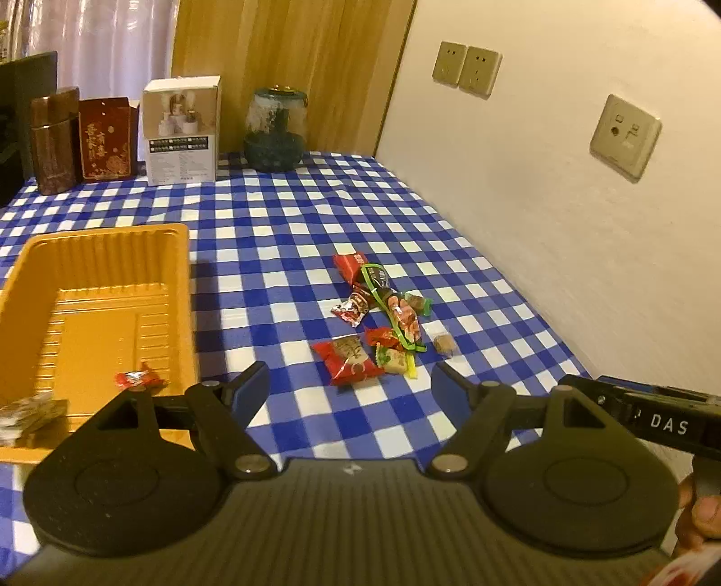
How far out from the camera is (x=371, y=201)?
23.87 inches

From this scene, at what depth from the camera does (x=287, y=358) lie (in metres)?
0.310

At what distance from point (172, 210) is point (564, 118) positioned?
59.6 centimetres

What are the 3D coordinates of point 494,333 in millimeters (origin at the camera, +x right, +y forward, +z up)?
(181, 396, -59)

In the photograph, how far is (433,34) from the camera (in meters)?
0.545

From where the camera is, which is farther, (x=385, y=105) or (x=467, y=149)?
(x=385, y=105)

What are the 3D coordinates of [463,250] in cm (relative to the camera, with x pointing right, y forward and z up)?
(18.6, 53.5, 6.1)

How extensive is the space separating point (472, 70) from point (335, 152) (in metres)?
0.391

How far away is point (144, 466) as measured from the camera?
0.170 feet

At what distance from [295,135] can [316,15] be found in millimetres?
280

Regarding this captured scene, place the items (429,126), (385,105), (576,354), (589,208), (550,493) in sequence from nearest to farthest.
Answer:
(550,493) → (589,208) → (576,354) → (429,126) → (385,105)

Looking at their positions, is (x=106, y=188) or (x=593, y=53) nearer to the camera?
(x=593, y=53)

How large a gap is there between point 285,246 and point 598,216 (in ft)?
1.389

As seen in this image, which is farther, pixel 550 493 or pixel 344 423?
pixel 344 423

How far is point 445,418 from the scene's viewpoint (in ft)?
0.949

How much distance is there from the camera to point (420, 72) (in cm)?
61.1

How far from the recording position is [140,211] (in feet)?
1.468

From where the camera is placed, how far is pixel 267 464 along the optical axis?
0.198ft

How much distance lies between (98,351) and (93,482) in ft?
0.954

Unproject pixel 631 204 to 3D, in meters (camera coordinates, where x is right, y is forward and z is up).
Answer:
(0.340, 0.292, 0.100)

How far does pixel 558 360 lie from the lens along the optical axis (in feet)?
1.232

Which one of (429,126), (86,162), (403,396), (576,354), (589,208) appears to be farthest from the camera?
(429,126)

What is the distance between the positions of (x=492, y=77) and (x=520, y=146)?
138mm
